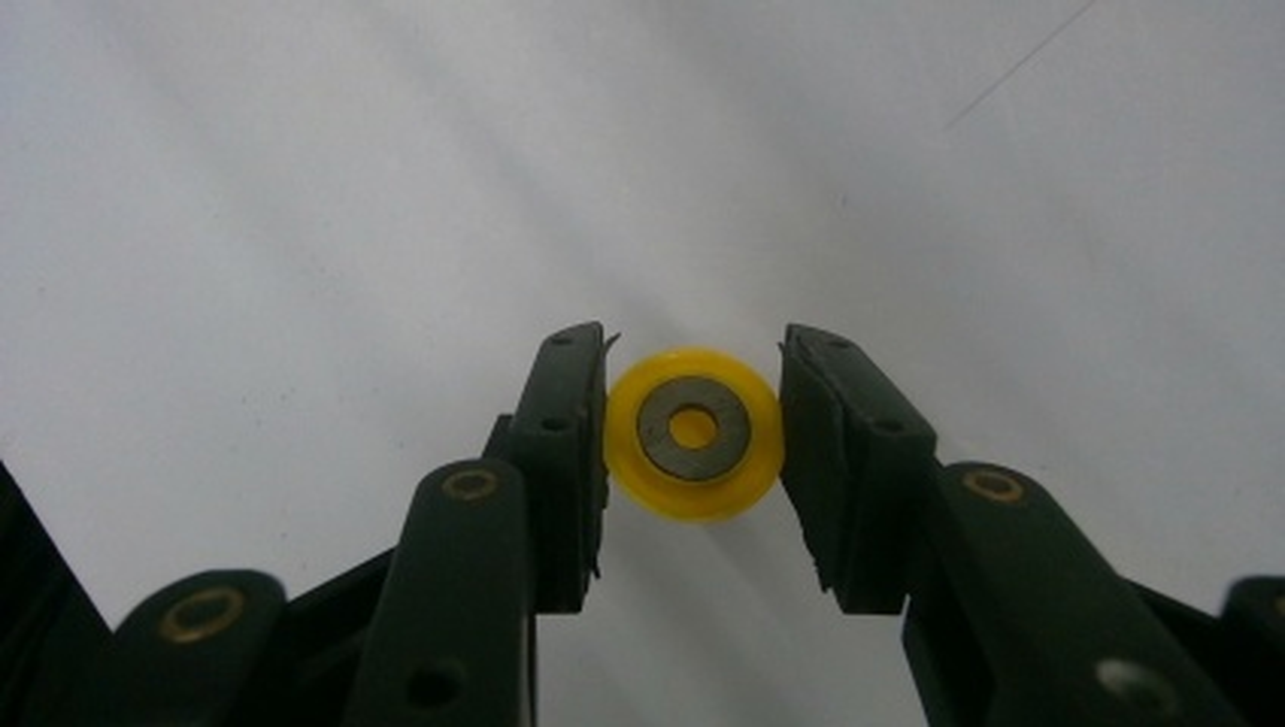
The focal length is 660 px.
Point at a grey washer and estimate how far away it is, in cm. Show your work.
Pixel: (692, 392)
Endpoints: (655, 390), (732, 467)
Apparent size = √((732 − 655)² + (467 − 390)²) = 109 px
Actual size ≈ 1.5 cm
Depth = focal length × actual size / apparent size = 660 × 1.5 / 109 = 9.1 cm
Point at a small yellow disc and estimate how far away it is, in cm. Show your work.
Pixel: (689, 498)
Endpoints: (694, 349), (694, 519)
Apparent size = 519 − 349 = 170 px
Actual size ≈ 2.3 cm
Depth = focal length × actual size / apparent size = 660 × 2.3 / 170 = 8.9 cm
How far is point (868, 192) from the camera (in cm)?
14.5
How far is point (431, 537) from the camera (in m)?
0.061
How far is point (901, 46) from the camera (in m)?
0.150
